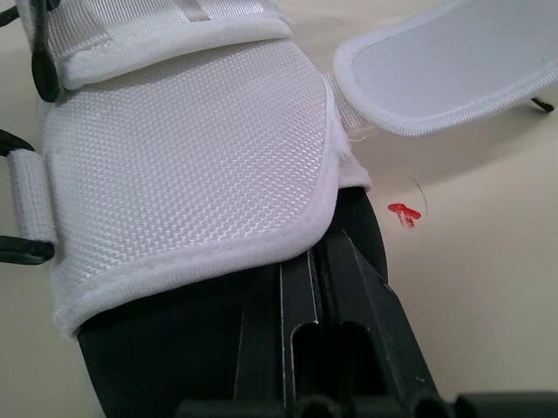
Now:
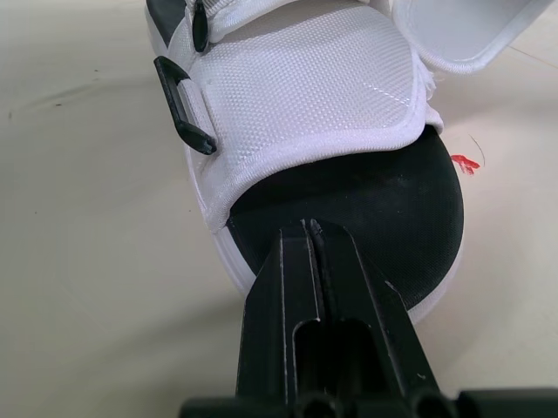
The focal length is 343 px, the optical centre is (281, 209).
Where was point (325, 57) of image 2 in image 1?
[189, 122]
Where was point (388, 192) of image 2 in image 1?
hidden
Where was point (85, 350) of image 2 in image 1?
out of view
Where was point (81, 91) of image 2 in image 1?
out of view
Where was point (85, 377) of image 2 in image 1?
out of view
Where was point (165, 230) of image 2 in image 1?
[21, 341]
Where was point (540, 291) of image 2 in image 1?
hidden
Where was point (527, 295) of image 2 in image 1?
hidden
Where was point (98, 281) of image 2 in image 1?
out of view
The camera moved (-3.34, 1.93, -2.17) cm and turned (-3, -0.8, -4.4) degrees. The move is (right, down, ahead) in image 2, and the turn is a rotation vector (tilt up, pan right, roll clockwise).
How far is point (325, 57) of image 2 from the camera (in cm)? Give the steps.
Same point in image 1: (189, 122)
Lens distortion: small
With the camera's turn undone = (189, 122) rotated by (3, 0.8, 4.4) degrees = (200, 96)
Parallax in x = 200 − 325 = -125 px
Pixels from centre = 200 − 281 = -81 px
Depth = (focal length × move right − pixels from centre × move ahead) / parallax = (343 × (-3.34) − (-81) × (-2.17)) / (-125) = (-1145.62 − 175.77) / (-125) = -1321.39 / (-125) = 10.6 cm
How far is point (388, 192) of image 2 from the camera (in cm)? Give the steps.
Same point in image 1: hidden, so can't triangulate
Estimated depth ≈ 10.8 cm
